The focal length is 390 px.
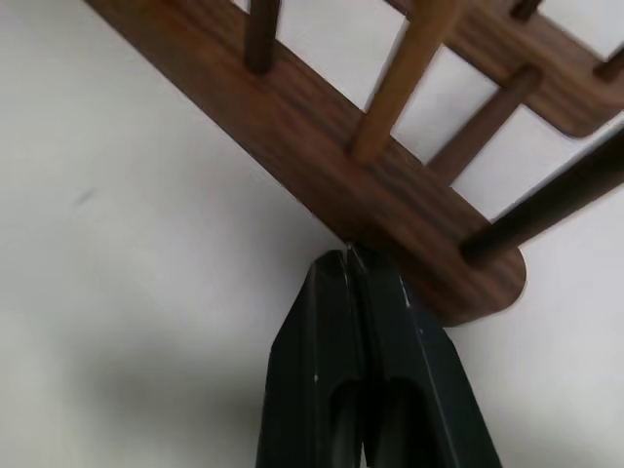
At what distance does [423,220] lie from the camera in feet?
0.30

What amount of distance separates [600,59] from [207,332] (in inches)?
6.80

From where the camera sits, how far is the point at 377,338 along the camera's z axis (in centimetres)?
6.1

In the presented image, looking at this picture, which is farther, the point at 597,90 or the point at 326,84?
the point at 597,90

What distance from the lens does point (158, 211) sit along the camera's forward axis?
4.05 inches

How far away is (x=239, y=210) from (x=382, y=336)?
60 millimetres

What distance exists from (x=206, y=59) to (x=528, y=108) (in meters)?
0.13

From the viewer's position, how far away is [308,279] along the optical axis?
0.08 m

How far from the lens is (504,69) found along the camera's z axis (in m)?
0.15

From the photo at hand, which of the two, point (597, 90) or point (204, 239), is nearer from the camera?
point (204, 239)

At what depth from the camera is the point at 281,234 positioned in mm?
107

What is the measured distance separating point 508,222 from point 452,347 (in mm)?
28

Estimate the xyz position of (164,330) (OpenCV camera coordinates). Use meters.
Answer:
(-0.034, 0.023, 0.091)

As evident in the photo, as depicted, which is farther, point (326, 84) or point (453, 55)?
point (453, 55)

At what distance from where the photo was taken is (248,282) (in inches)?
3.91

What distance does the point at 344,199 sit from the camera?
9.5cm

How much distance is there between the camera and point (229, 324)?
94 millimetres

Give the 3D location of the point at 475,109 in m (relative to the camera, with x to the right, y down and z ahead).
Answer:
(0.064, -0.047, 0.146)

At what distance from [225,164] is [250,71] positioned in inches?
1.04

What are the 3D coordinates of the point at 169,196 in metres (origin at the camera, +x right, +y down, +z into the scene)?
(-0.038, -0.010, 0.105)

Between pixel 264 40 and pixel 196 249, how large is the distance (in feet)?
0.18
